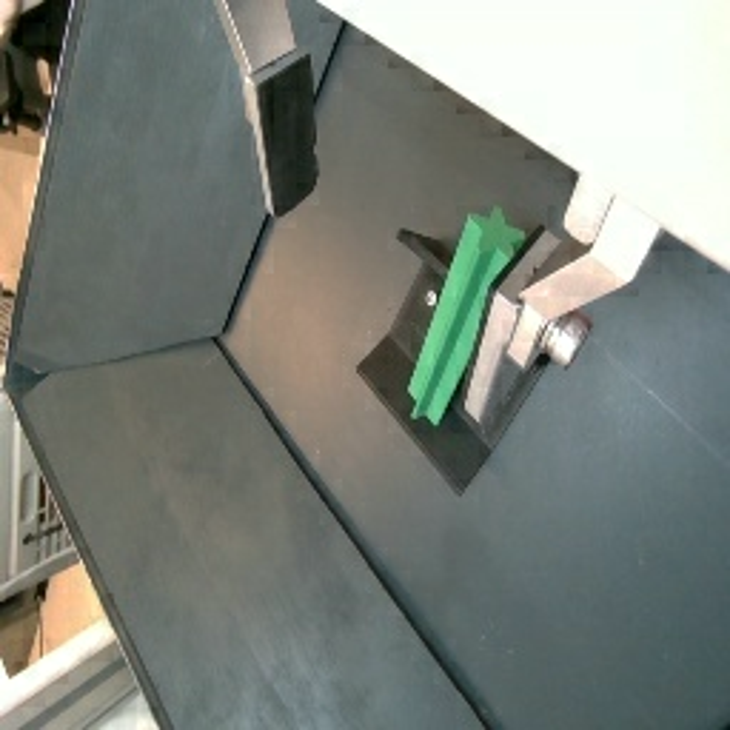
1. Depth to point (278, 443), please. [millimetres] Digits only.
481
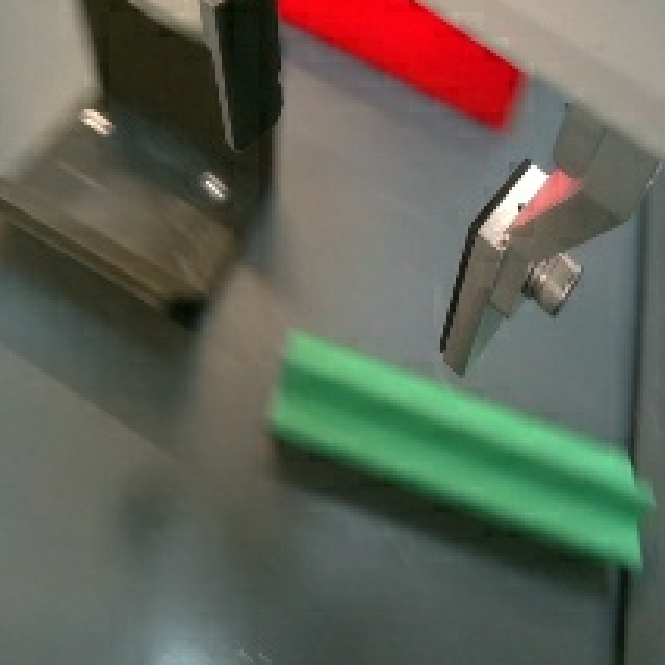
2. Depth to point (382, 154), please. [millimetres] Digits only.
302
